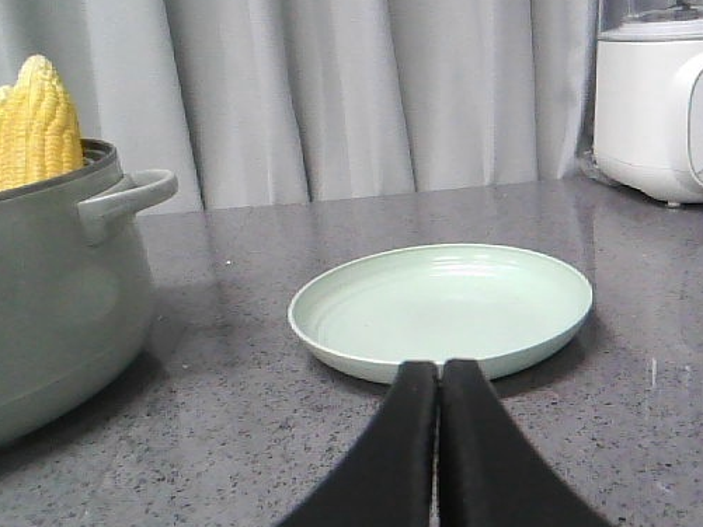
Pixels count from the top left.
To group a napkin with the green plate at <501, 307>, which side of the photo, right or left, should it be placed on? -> Right.
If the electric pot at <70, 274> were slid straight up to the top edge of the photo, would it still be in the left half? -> Yes.
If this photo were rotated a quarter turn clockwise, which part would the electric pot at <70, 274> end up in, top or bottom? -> Top.
